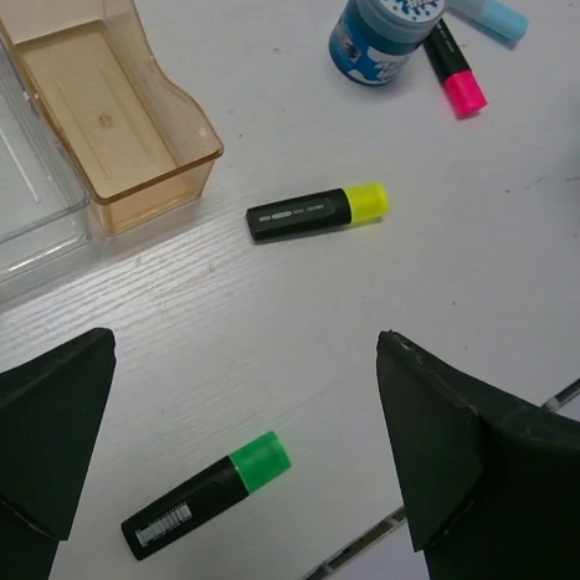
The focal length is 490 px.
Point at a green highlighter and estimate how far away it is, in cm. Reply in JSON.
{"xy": [205, 494], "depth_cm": 28.7}
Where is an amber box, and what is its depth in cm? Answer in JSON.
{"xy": [160, 183], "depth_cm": 27.2}
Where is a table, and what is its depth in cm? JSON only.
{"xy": [282, 319], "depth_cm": 33.6}
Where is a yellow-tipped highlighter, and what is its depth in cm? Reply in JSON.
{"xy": [317, 210], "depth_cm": 34.3}
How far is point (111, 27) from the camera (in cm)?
35.2
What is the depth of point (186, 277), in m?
0.327
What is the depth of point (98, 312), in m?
0.308
